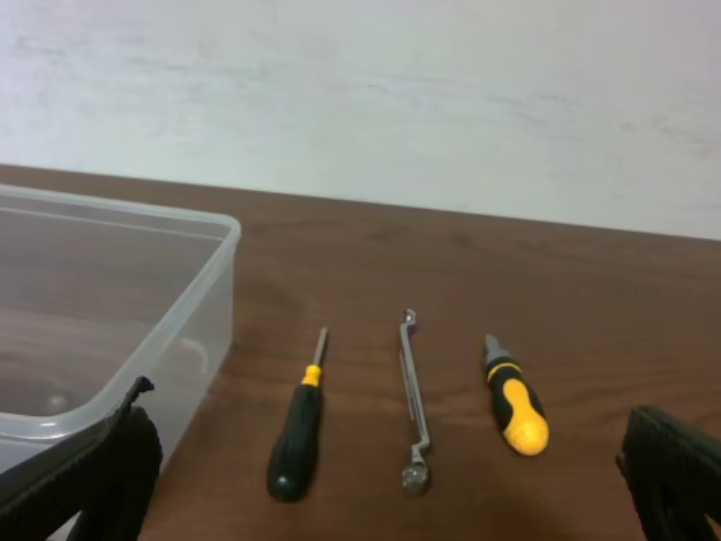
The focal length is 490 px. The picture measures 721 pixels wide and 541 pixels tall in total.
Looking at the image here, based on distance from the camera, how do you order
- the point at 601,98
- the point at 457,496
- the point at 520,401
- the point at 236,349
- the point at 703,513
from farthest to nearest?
the point at 601,98 > the point at 236,349 > the point at 520,401 > the point at 457,496 > the point at 703,513

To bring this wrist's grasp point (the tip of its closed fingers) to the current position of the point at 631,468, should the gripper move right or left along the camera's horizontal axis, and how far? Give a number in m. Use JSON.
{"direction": "right", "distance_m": 0.047}

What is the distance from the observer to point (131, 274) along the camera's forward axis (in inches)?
13.72

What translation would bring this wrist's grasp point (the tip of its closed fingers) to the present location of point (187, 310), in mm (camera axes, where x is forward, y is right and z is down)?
(151, -90, -15)

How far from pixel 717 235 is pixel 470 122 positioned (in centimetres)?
36.0

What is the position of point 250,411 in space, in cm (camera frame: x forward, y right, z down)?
(32.3, -7.2, 9.2)

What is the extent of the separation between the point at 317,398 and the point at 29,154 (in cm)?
55.2

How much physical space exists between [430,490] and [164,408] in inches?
6.10

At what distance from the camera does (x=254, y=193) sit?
632 millimetres

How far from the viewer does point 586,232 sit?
23.79 inches

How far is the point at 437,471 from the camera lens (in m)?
0.29

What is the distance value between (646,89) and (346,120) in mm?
337

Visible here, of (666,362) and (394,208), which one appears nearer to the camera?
(666,362)

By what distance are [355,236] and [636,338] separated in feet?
0.98

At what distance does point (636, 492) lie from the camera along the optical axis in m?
0.09

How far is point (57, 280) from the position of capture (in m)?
0.37

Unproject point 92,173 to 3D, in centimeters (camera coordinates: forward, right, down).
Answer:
(64.0, -34.3, -12.5)

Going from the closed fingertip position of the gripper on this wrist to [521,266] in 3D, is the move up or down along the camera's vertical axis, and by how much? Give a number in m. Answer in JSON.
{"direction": "up", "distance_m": 0.038}

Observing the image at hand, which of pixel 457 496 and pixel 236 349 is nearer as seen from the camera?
pixel 457 496

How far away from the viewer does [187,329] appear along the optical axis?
25.5 cm

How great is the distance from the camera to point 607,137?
55.0 centimetres

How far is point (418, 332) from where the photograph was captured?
0.41 meters

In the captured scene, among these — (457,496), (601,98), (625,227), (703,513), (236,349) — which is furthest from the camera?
(625,227)

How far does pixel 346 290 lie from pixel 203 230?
0.537 feet

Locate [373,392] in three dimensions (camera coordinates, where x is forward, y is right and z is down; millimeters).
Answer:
(343, 9, 86)

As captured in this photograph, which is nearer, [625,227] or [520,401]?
[520,401]

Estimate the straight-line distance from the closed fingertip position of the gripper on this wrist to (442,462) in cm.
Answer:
22.3
